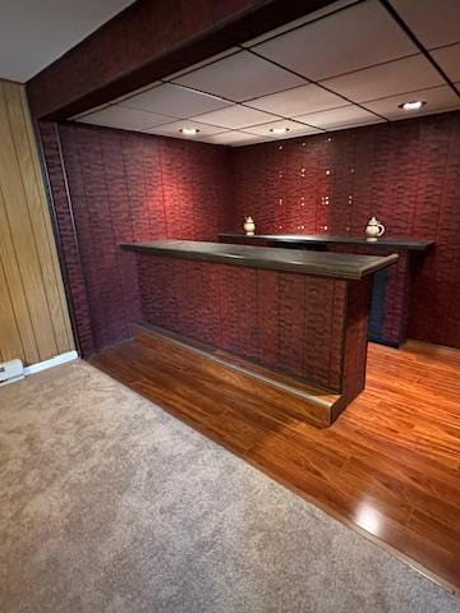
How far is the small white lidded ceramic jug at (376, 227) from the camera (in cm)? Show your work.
Endpoints: (374, 216), (374, 242)
True span: about 26.0 cm
Span in the image = 242 - 216 = 26 px
Focal length: about 320 px
Distance from the camera = focal length * true span / span in the image = 320 * 26.0 / 26 = 320.0 cm
